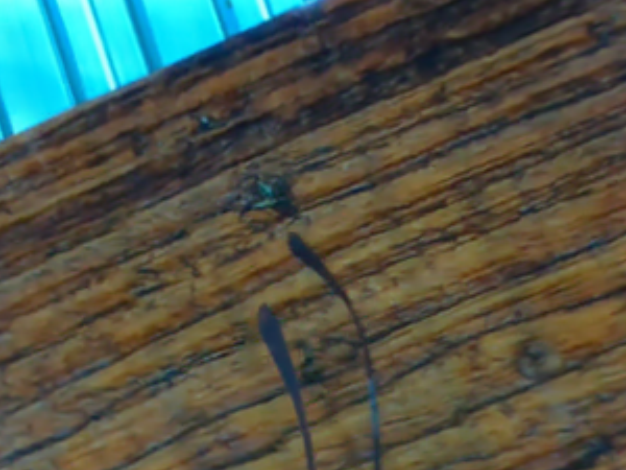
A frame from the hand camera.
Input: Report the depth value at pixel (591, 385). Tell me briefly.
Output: 15.4 inches, roughly.
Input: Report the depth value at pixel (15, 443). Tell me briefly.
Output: 17.1 inches, roughly.
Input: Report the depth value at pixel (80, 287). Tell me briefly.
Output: 17.2 inches, roughly.
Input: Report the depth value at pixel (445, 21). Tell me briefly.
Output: 16.6 inches, roughly.
